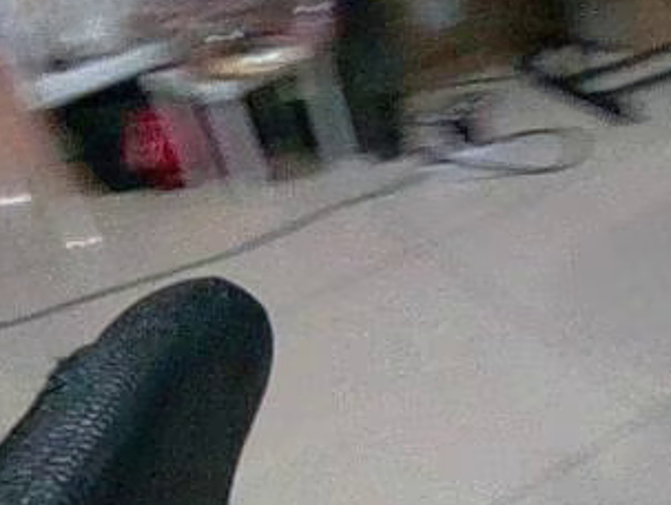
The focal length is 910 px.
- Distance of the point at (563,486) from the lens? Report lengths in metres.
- 0.930 m
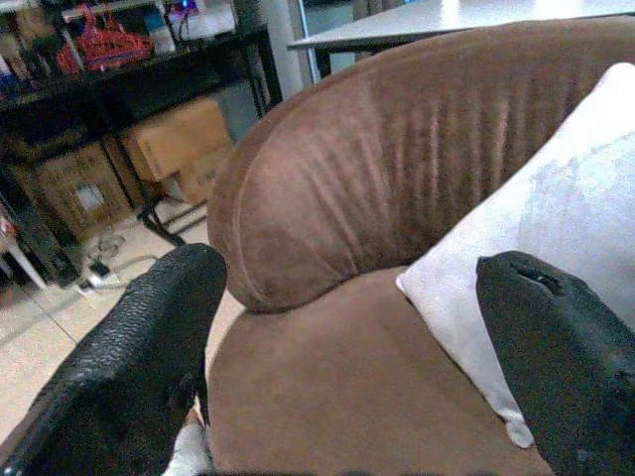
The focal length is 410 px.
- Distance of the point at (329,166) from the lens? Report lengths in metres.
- 0.668 m
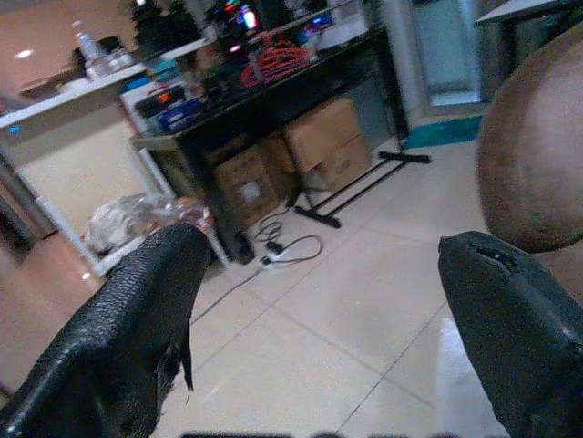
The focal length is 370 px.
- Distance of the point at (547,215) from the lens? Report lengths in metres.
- 0.662 m
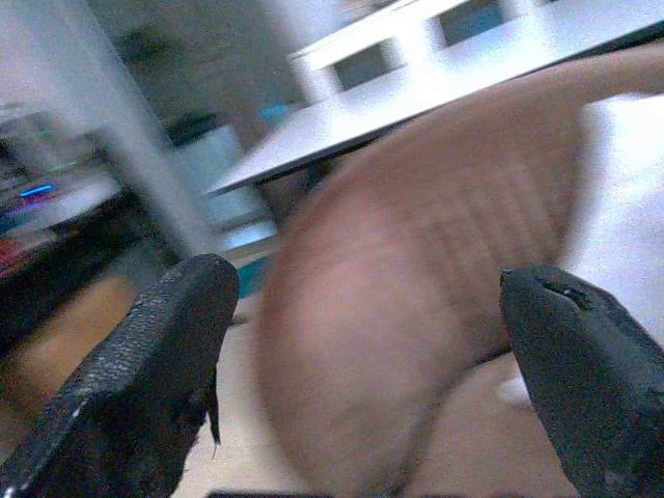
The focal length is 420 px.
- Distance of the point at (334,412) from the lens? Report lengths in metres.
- 0.500 m
